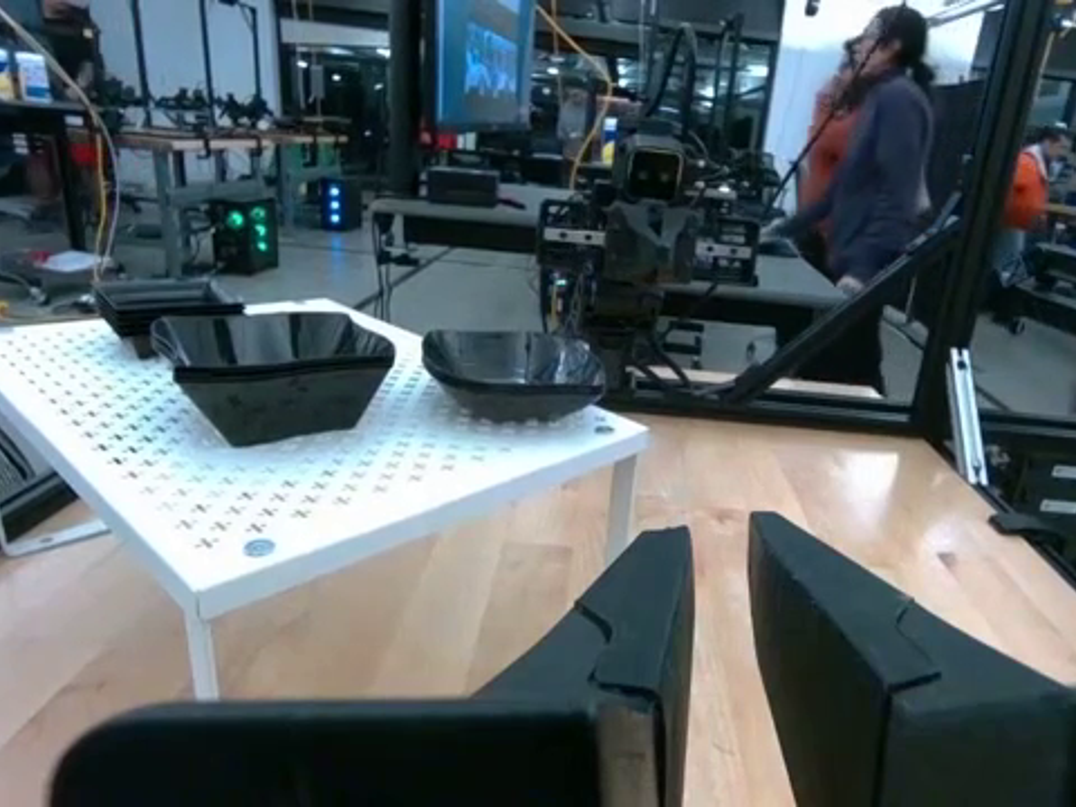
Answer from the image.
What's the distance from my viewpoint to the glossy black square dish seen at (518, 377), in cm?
36.0 cm
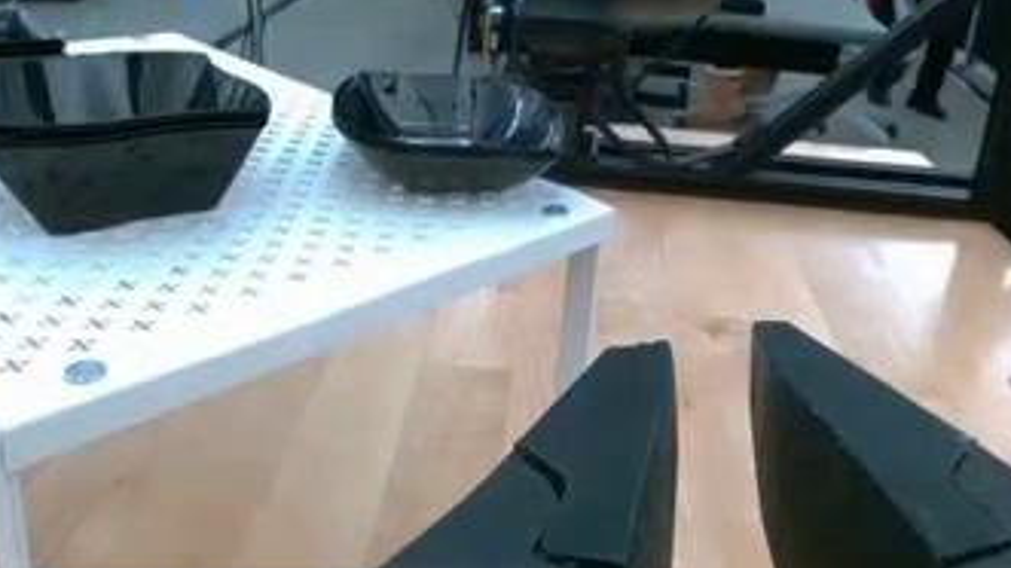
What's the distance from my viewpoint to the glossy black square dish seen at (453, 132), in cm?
35.2 cm
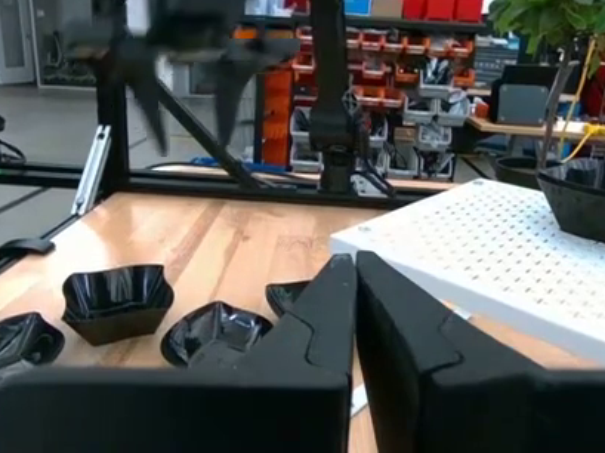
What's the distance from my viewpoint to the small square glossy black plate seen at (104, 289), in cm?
44.1 cm
